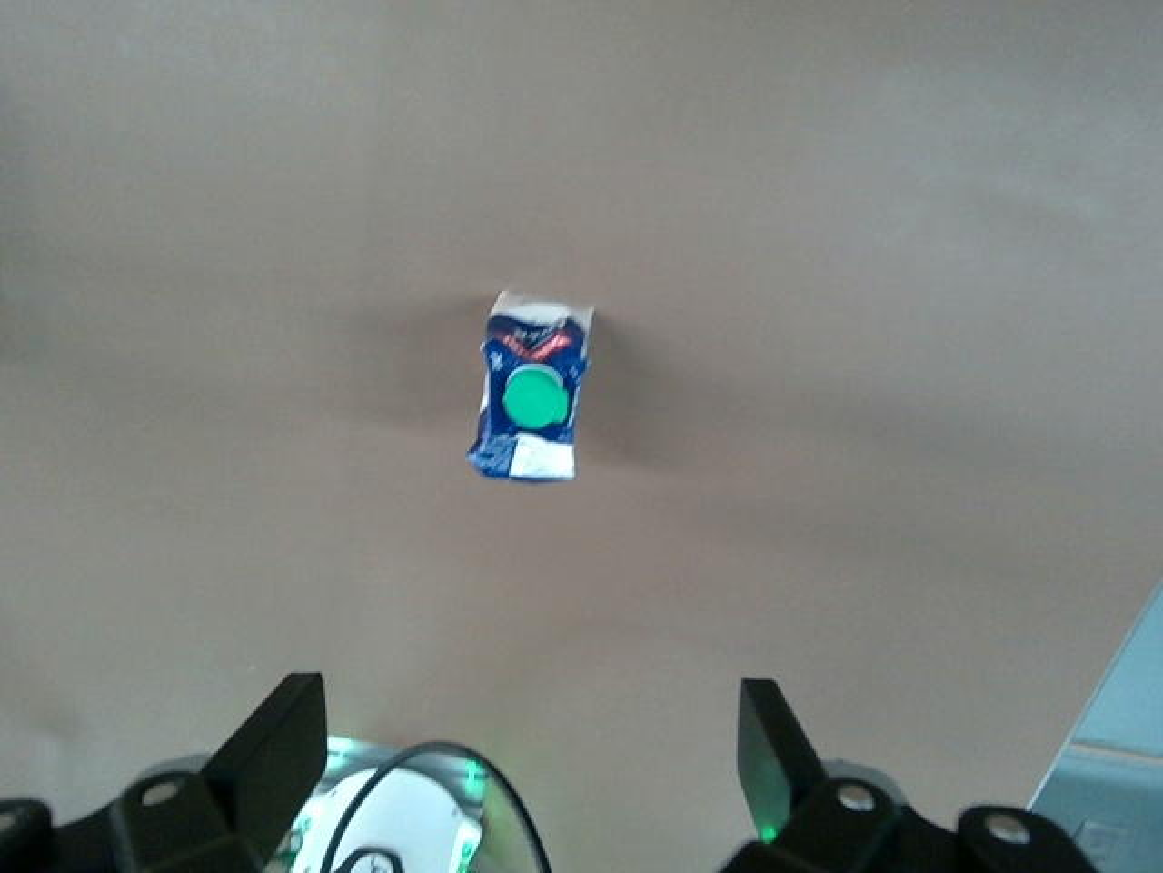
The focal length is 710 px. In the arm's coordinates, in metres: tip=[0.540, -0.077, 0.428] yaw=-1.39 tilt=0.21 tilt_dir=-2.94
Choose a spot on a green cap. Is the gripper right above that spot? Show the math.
Green cap: at (535, 401)
Going straight down, the gripper lands at: (559, 413)
Gap right in the picture ≈ -0.014 m
Gap up in the picture ≈ 0.007 m
Picture right, in the arm's axes = (cos(yaw), sin(yaw)) = (cos(-1.39), sin(-1.39)) = (0.180, -0.984)
Picture up, in the arm's axes = (-sin(yaw), cos(yaw)) = (0.984, 0.180)
Move = gap right × picture right + gap up × picture up = -0.014 × (0.180, -0.984) + 0.007 × (0.984, 0.180) = (0.004, 0.015) m
New position = tip + move = (0.540, -0.077) + (0.004, 0.015) = (0.544, -0.062) m
Distance to move = √(0.004² + 0.015²) = 0.016 m
Lined up (within 0.02 m)? 0.016 < 0.02, so yes
